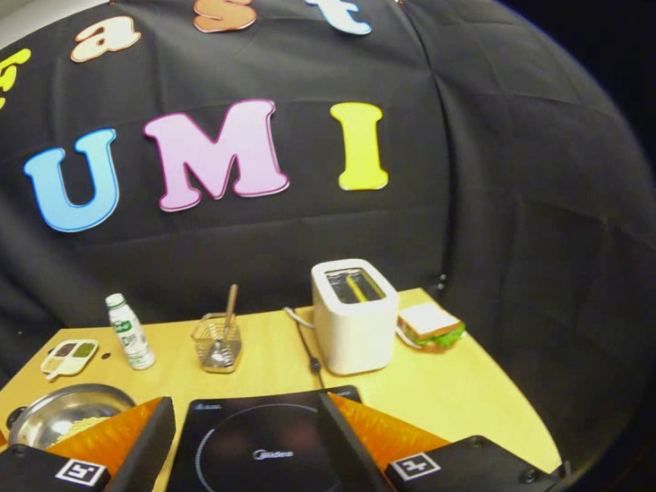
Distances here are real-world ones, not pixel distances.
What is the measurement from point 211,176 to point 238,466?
78.4 cm

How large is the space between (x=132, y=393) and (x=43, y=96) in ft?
3.52

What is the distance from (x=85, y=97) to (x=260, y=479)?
1.13 meters

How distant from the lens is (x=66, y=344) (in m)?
0.52

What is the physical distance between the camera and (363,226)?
0.93m

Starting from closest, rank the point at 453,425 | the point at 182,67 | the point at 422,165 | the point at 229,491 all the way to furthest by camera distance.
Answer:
the point at 229,491
the point at 453,425
the point at 182,67
the point at 422,165

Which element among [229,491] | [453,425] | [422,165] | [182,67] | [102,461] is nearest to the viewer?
[102,461]

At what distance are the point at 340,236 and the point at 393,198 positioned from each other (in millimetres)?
238

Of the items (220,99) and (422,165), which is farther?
(422,165)

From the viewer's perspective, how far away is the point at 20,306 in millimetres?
568

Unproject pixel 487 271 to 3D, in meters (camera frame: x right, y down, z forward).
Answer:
(0.562, 0.077, 0.887)

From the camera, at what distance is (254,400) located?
37.8 cm

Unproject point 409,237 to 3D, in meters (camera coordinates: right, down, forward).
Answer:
(0.289, -0.040, 0.990)

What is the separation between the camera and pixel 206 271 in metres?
0.82

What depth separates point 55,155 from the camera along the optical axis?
544mm

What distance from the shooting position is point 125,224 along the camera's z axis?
69.9 cm

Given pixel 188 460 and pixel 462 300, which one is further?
pixel 462 300

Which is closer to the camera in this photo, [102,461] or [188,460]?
[102,461]

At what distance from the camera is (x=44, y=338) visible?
63.4 centimetres

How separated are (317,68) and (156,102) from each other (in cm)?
51.9

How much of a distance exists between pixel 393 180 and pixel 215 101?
0.62 meters

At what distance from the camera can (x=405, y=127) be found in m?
0.91

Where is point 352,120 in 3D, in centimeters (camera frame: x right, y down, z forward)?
(10.6, -45.2, 84.9)
